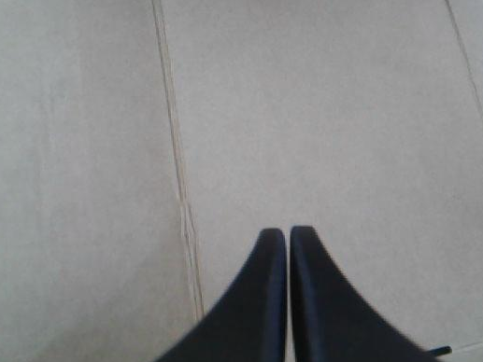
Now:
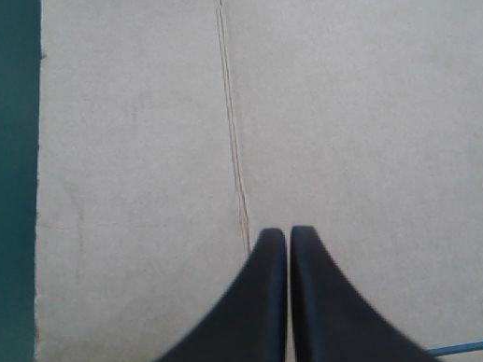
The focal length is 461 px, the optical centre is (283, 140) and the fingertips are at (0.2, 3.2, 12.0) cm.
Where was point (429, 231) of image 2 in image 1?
[387, 238]
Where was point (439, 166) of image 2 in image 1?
[394, 170]
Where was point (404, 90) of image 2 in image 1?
[358, 92]
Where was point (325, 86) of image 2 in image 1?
[278, 82]
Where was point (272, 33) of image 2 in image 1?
[218, 19]
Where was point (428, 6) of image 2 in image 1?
[378, 8]
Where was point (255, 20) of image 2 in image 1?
[201, 7]
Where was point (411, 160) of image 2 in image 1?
[368, 164]
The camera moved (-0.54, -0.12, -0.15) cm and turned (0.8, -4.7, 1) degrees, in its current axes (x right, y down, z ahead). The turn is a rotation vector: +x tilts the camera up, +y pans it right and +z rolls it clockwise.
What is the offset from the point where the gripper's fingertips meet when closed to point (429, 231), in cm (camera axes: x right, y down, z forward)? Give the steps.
Same point in image 1: (387, 238)
Lens distortion: too large to triangulate
Estimated depth ~ 25.3 cm
Right of the camera = (x - centre x) * depth / focal length = (429 - 283) * 25.3 / 461 = 8.0 cm
Down from the camera = (y - centre y) * depth / focal length = (231 - 140) * 25.3 / 461 = 5.0 cm
Offset = (right, down, depth) - fingertips = (8.0, 5.0, 25.3) - (0.2, 3.2, 12.0) = (7.8, 1.8, 13.3) cm
Is that point where the fingertips would close? no
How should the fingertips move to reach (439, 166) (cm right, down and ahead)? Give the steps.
Same point in image 1: (394, 170)
Lens distortion: small
With the camera's turn undone = (394, 170) rotated by (-0.8, 4.7, -1) degrees = (436, 175)
Parallax in y = 175 - 166 = 9 px, too small to triangulate
Estimated depth ~ 26.4 cm
Right of the camera = (x - centre x) * depth / focal length = (439 - 283) * 26.4 / 461 = 8.9 cm
Down from the camera = (y - centre y) * depth / focal length = (166 - 140) * 26.4 / 461 = 1.5 cm
Offset = (right, down, depth) - fingertips = (8.9, 1.5, 26.4) - (0.2, 3.2, 12.0) = (8.7, -1.7, 14.4) cm
Is that point where the fingertips would close? no
